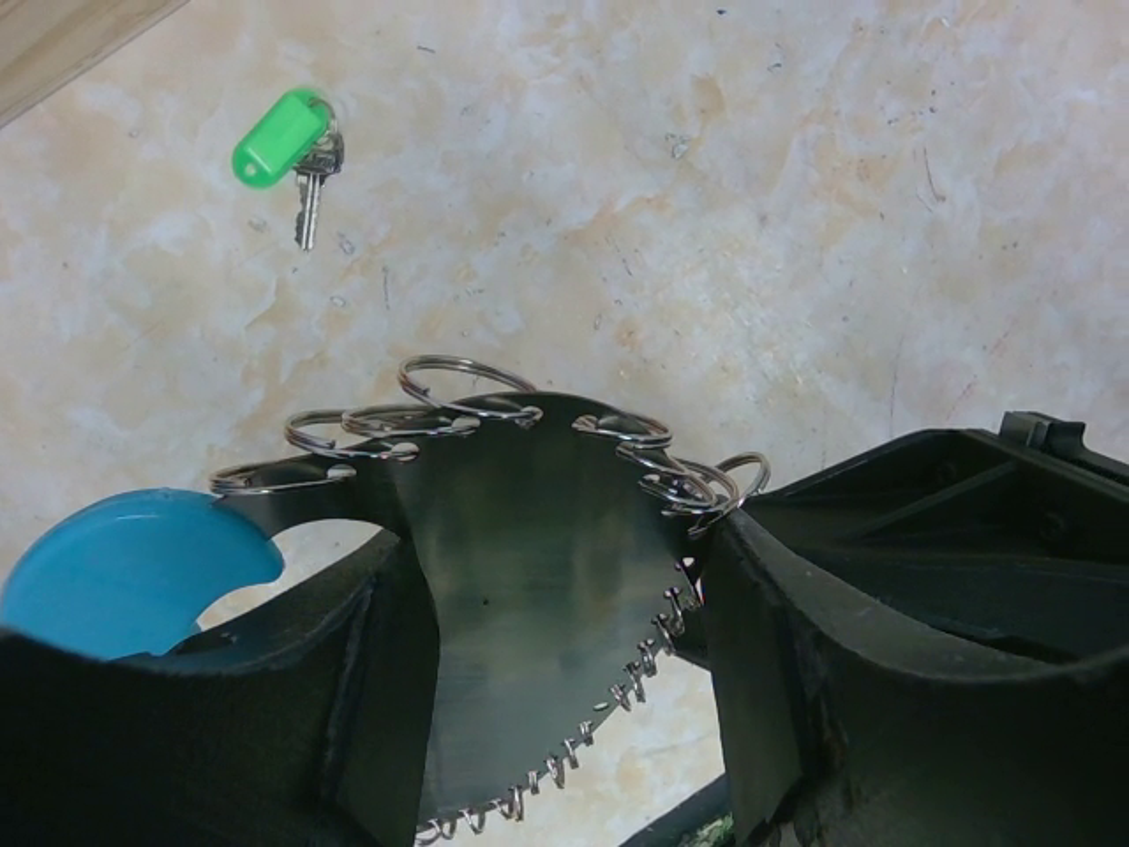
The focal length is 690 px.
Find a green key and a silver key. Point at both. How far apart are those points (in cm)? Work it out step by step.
Green key: pixel (295, 122), depth ≈ 28.9 cm
Silver key: pixel (323, 159), depth ≈ 29.8 cm
Offset across the image ≈ 1.5 cm
Depth offset = 29.8 − 28.9 = 0.9 cm
Total distance = √(offset across the image² + depth offset²) = √(1.5² + 0.9²) = 1.7 cm
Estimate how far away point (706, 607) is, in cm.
13.8
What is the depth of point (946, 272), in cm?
32.7
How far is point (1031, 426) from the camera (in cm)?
16.9
